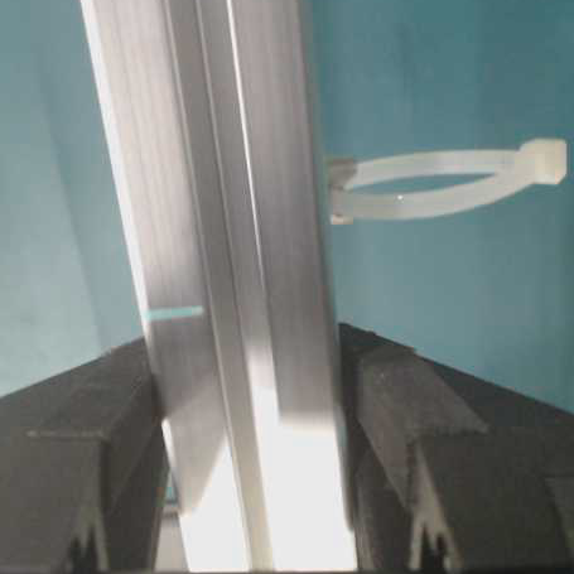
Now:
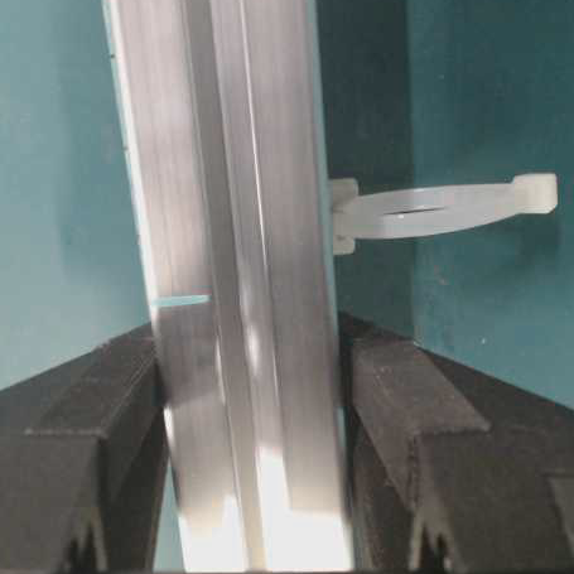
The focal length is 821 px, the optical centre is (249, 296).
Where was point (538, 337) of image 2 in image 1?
[450, 92]
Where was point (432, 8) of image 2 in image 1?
out of view
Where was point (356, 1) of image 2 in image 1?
out of view
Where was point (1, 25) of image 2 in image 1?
out of view
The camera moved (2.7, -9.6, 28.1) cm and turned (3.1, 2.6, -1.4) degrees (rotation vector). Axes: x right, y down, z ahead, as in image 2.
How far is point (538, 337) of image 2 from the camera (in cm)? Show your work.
Same point in image 1: (450, 92)
Lens distortion: small
Without the rotation = (450, 92) rotated by (-3.1, -2.6, 1.4) degrees = (413, 145)
Disparity in y = 145 - 337 = -192 px
Pixels from centre = 145 - 296 = -151 px
Depth = (focal length * move down - pixels from centre * move ahead) / disparity = (821 * (-9.6) - (-151) * 28.1) / (-192) = (-7881.6 - (-4243.1)) / (-192) = -3638.5 / (-192) = 19.0 cm
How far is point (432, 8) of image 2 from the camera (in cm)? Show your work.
Same point in image 1: out of view, so can't triangulate
Depth: about 16.7 cm
